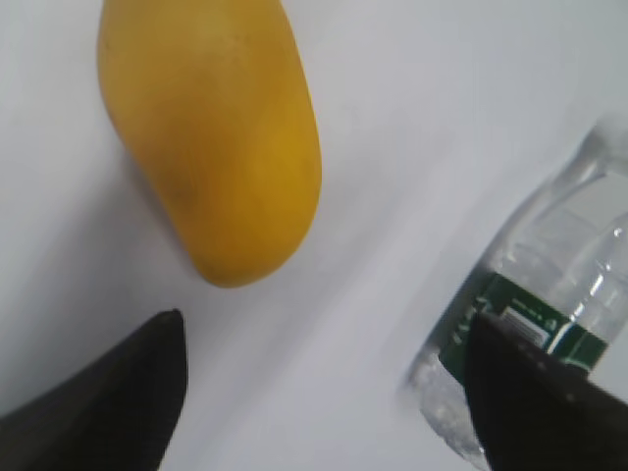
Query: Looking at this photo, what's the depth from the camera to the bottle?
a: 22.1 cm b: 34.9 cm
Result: a
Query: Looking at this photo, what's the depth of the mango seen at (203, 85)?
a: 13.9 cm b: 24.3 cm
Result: a
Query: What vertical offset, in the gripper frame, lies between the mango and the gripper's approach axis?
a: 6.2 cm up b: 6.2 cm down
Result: a
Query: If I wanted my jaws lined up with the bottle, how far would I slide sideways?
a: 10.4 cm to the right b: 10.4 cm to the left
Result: a
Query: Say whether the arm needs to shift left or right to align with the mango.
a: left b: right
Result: a
